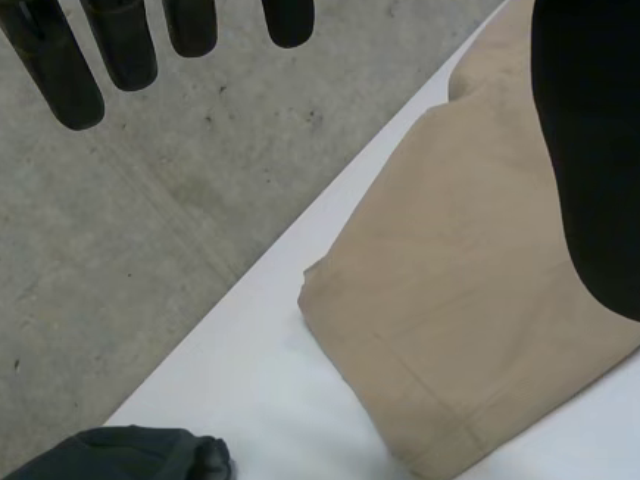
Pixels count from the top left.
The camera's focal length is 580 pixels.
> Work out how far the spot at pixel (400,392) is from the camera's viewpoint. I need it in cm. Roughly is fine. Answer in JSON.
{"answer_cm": 30}
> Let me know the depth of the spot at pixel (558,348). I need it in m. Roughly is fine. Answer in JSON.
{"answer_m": 0.26}
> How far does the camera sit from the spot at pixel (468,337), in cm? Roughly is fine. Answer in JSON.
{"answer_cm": 30}
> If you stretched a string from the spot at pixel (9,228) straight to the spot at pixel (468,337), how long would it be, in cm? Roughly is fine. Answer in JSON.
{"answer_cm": 43}
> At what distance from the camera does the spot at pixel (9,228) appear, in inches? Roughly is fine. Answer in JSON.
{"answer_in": 20}
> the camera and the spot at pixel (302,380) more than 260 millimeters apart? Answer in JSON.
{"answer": true}
